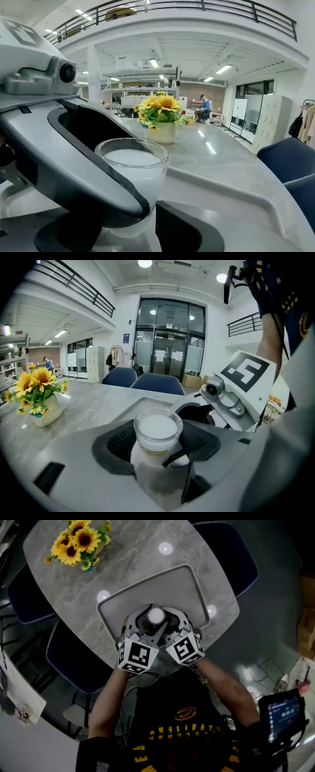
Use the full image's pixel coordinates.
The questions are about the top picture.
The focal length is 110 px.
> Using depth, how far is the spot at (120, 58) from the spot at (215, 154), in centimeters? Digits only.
277.2
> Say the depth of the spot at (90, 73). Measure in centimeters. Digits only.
258.9
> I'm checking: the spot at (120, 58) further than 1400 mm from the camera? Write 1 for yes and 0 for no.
1
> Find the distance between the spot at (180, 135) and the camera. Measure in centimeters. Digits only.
55.9
